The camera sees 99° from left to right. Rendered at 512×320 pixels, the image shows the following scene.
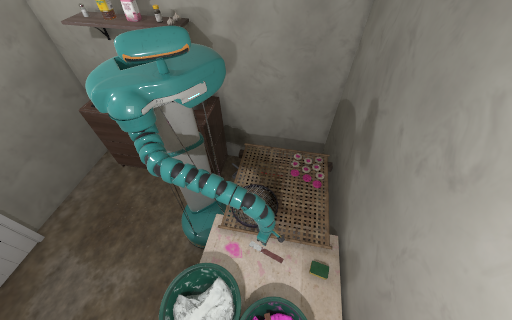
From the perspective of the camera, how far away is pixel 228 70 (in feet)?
6.231

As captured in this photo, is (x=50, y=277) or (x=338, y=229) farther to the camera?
(x=50, y=277)

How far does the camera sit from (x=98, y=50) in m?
1.999

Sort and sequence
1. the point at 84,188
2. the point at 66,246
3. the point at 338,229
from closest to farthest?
the point at 338,229
the point at 66,246
the point at 84,188

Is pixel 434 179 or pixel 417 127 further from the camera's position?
pixel 417 127

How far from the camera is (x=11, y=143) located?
182.6 cm

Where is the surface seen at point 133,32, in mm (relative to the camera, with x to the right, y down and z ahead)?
(-420, -437, 748)

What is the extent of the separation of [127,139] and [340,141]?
6.535 feet

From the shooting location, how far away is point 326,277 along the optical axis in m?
1.146

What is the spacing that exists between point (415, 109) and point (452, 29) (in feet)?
0.750

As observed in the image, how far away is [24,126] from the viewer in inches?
74.74

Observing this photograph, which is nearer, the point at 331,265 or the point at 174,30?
the point at 174,30

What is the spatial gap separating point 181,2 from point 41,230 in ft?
8.069

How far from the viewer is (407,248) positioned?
659 mm

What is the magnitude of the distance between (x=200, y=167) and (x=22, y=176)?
1684mm

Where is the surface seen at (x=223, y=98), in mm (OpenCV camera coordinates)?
(-317, -600, 2131)

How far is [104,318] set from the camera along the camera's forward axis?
167.6cm

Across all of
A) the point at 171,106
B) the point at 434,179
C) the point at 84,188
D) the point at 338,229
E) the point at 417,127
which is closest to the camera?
the point at 434,179

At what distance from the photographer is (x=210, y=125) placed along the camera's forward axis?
2000 millimetres

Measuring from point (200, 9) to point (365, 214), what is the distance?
1719mm

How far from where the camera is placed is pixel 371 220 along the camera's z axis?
933mm

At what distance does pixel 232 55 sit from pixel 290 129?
2.963 feet

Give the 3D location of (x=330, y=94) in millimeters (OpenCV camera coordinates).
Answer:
(643, -565, 1884)
